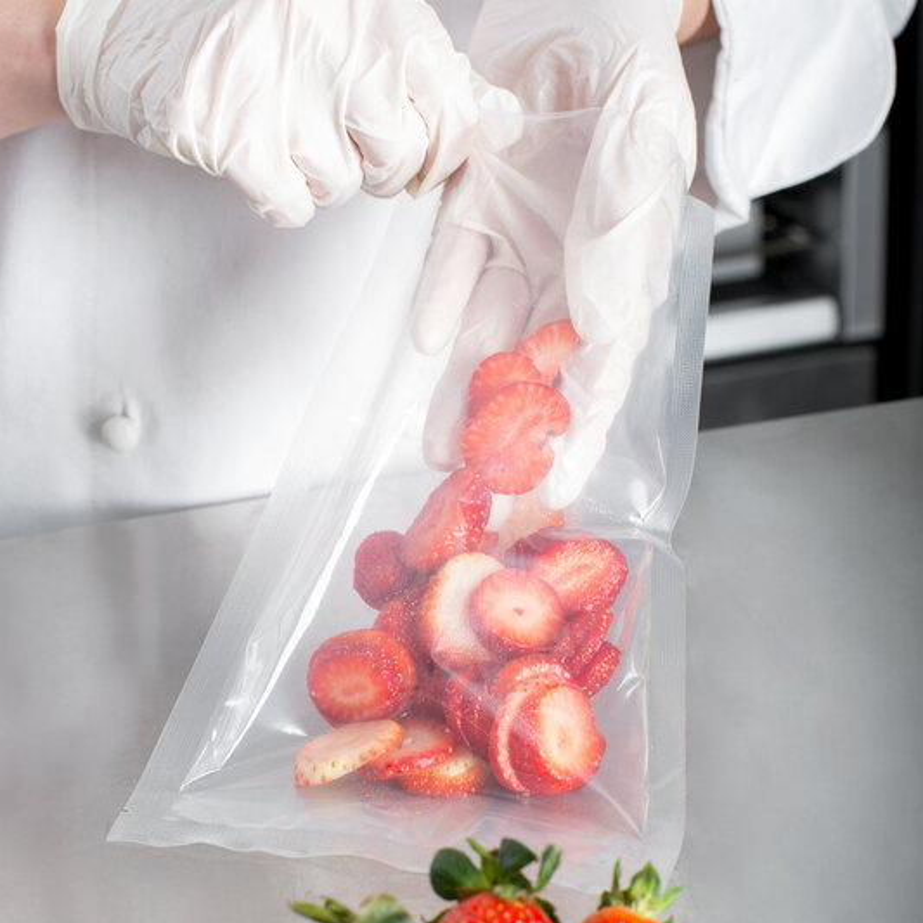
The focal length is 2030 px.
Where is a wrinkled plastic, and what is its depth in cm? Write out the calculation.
Pixel: (385, 492)
Edges: (302, 851), (593, 113)
Span in the image = √((593 − 302)² + (851 − 113)²) = 793 px
Actual span ≈ 27.3 cm
Distance = focal length × actual span ÷ span in the image = 2030 × 27.3 ÷ 793 = 69.9 cm
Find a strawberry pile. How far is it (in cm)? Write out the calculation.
Pixel: (478, 615)
Edges: (426, 795), (565, 321)
Span in the image = √((565 − 426)² + (795 − 321)²) = 494 px
Actual span ≈ 16.3 cm
Distance = focal length × actual span ÷ span in the image = 2030 × 16.3 ÷ 494 = 67.0 cm
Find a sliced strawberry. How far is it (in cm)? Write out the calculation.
Pixel: (515, 437)
Edges: (485, 482), (548, 387)
Span in the image = √((548 − 485)² + (482 − 387)²) = 114 px
Actual span ≈ 3.8 cm
Distance = focal length × actual span ÷ span in the image = 2030 × 3.8 ÷ 114 = 67.7 cm
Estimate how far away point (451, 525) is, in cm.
67.9
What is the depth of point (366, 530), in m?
0.71
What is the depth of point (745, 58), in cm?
84.6
